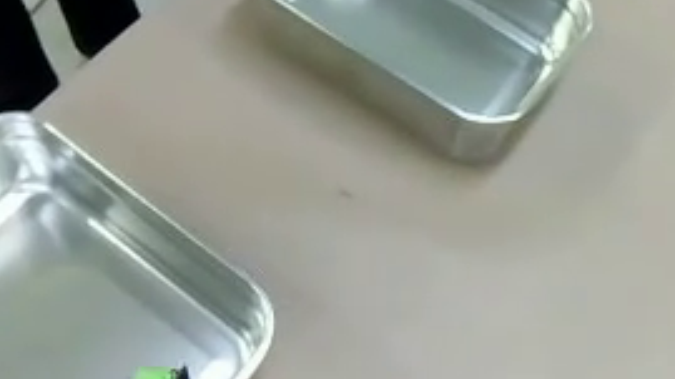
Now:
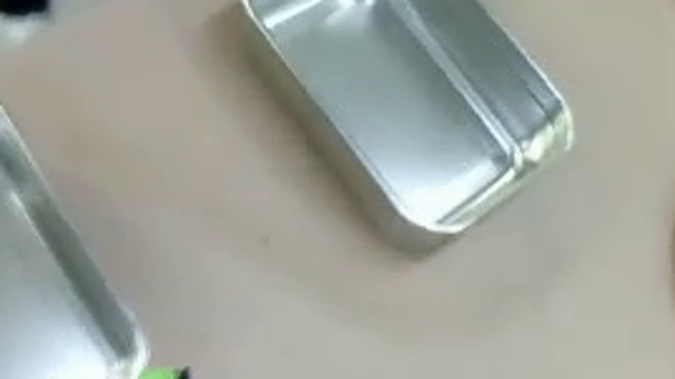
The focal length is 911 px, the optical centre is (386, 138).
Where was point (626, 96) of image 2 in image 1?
out of view
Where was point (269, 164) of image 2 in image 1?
[324, 125]
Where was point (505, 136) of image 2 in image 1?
[530, 40]
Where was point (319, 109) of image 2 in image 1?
[355, 52]
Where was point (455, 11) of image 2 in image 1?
out of view
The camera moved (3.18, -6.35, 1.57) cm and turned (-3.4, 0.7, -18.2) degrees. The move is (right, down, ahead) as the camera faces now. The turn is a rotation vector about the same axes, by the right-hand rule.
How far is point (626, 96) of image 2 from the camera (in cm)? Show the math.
Match in image 1: out of view, so can't triangulate
Estimated depth ≈ 60.1 cm
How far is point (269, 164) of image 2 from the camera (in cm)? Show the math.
Match in image 1: (324, 125)
Lens distortion: small
With the camera's turn undone = (324, 125) rotated by (3.4, -0.7, 18.2) degrees = (329, 51)
Shift in y = 51 - 164 = -113 px
Pixels from centre = 51 - 138 = -87 px
Depth = (focal length * move down - pixels from centre * move ahead) / shift = (911 * (-6.35) - (-87) * 1.57) / (-113) = (-5784.85 - (-136.59)) / (-113) = -5648.26 / (-113) = 50.0 cm
